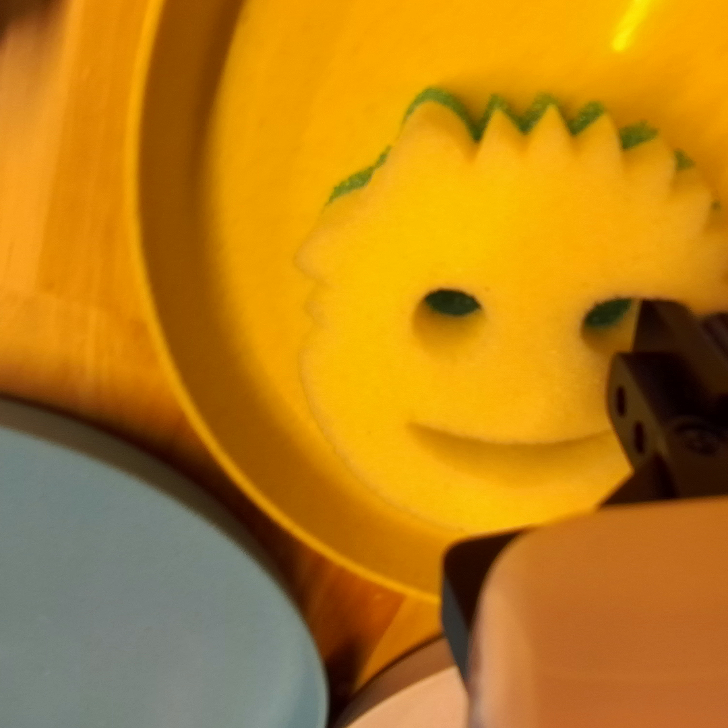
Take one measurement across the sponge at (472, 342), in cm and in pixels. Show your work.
Physical span: about 9.6 cm
Edges: (373, 490), (618, 125)
Span in pixels = sqrt((618 - 373)^2 + (490 - 125)^2) = 440 px
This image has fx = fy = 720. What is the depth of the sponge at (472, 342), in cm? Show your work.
Depth = focal length * physical span / span in pixels = 720 * 9.6 / 440 = 15.7 cm
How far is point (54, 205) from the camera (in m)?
0.178
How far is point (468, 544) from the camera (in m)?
0.105
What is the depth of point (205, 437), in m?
0.186
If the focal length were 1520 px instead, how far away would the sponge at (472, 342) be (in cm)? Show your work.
Depth = focal length * physical span / span in pixels = 1520 * 9.6 / 440 = 33.2 cm
